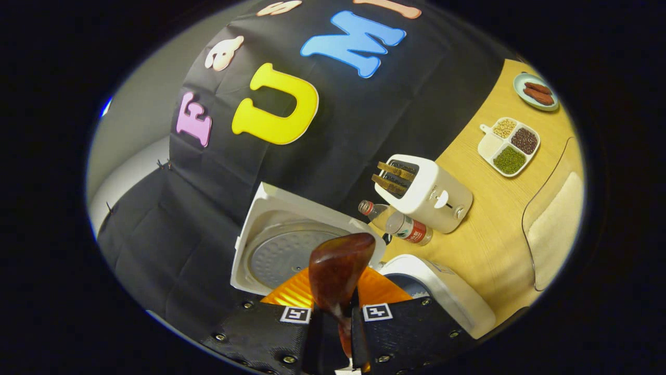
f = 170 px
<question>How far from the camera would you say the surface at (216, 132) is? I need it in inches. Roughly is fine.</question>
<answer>21 in</answer>
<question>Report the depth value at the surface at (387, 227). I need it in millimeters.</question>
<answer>338 mm</answer>
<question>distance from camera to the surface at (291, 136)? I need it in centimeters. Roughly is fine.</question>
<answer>52 cm</answer>
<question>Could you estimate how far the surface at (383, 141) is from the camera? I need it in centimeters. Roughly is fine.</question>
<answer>50 cm</answer>
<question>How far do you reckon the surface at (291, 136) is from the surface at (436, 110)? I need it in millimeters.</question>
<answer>501 mm</answer>
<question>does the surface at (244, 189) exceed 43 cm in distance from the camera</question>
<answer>yep</answer>
